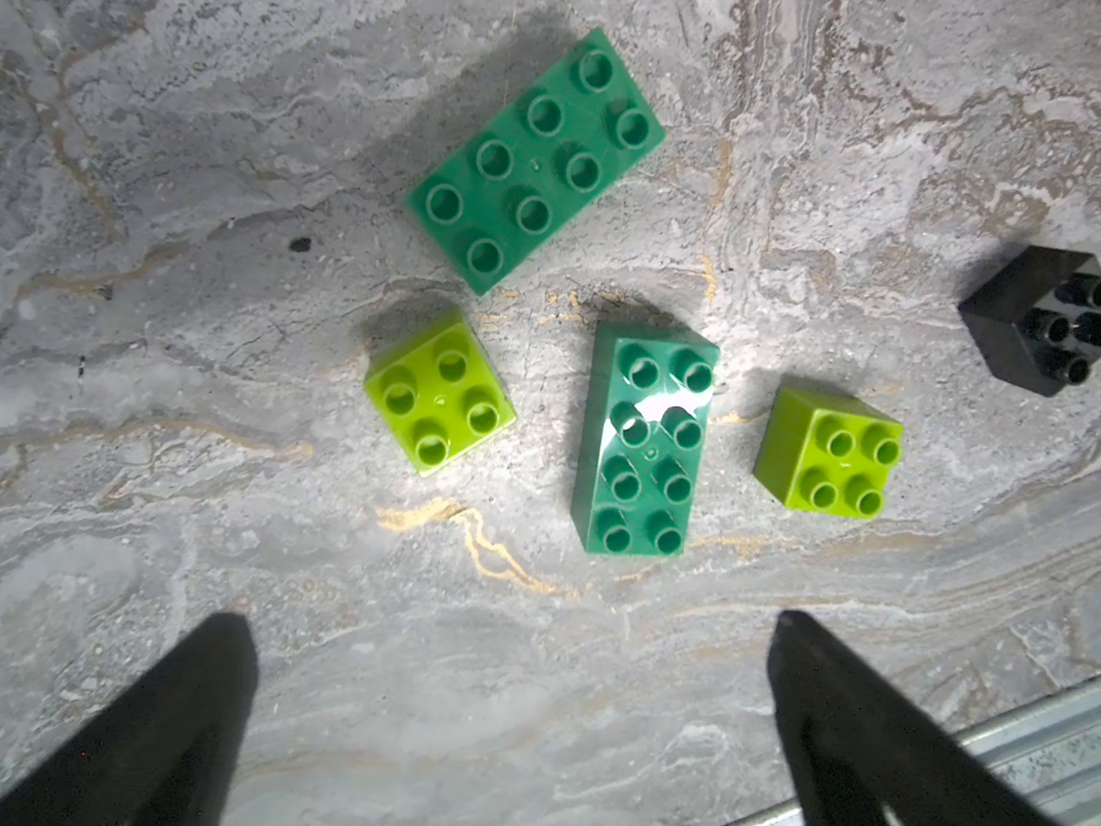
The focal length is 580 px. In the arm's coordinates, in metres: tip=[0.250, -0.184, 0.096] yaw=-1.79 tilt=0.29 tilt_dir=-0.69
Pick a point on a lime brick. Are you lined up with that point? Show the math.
Lime brick: at (436, 394)
Going straight down, the gripper lands at: (476, 441)
Offset right in the image ≈ -0.012 m
Offset up in the image ≈ 0.021 m
Image right, in the arm's axes = (cos(yaw), sin(yaw)) = (cos(-1.79), sin(-1.79)) = (-0.217, -0.976)
Image up, in the arm's axes = (-sin(yaw), cos(yaw)) = (0.976, -0.217)
Move = offset right * image right + offset up * image up = -0.012 * (-0.217, -0.976) + 0.021 * (0.976, -0.217) = (0.023, 0.007) m
New position = tip + move = (0.250, -0.184) + (0.023, 0.007) = (0.273, -0.177) m
Length of the move = sqrt(0.023^2 + 0.007^2) = 0.024 m
Lined up (within 0.02 m)? 0.024 >= 0.02, so no
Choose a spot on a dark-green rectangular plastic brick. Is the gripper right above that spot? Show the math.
Dark-green rectangular plastic brick: at (579, 129)
Going straight down, the gripper lands at: (476, 441)
Offset right in the image ≈ 0.024 m
Offset up in the image ≈ 0.083 m
Image right, in the arm's axes = (cos(yaw), sin(yaw)) = (cos(-1.79), sin(-1.79)) = (-0.217, -0.976)
Image up, in the arm's axes = (-sin(yaw), cos(yaw)) = (0.976, -0.217)
Move = offset right * image right + offset up * image up = 0.024 * (-0.217, -0.976) + 0.083 * (0.976, -0.217) = (0.076, -0.041) m
New position = tip + move = (0.250, -0.184) + (0.076, -0.041) = (0.326, -0.225) m
Length of the move = sqrt(0.076^2 + (-0.041)^2) = 0.086 m
Lined up (within 0.02 m)? 0.086 >= 0.02, so no
